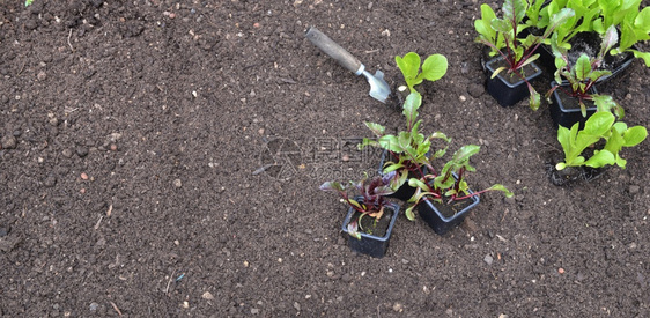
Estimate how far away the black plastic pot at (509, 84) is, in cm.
239.1
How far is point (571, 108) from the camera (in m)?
2.320
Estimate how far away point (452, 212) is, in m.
2.100
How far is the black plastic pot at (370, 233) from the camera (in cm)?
207.2
